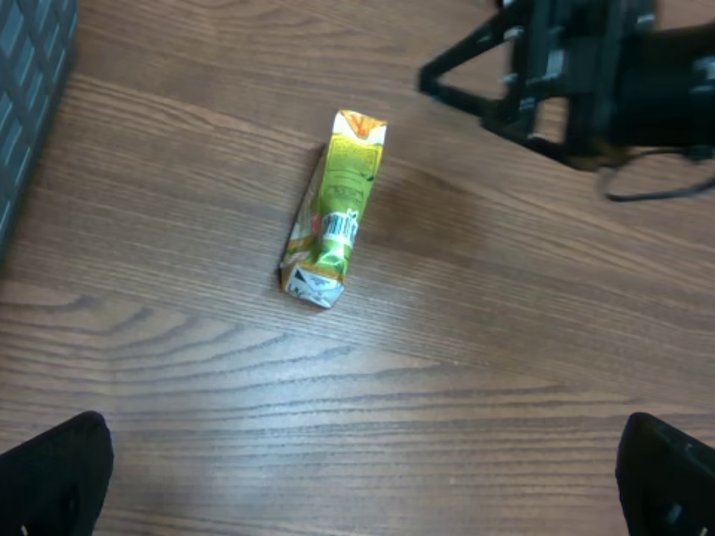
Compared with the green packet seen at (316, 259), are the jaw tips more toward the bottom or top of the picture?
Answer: Bottom
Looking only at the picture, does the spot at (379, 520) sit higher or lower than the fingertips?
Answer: Lower
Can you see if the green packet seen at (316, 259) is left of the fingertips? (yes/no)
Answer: Yes
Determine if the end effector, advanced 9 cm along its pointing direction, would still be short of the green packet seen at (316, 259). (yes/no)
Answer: Yes
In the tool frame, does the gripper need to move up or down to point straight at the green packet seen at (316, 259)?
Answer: Down
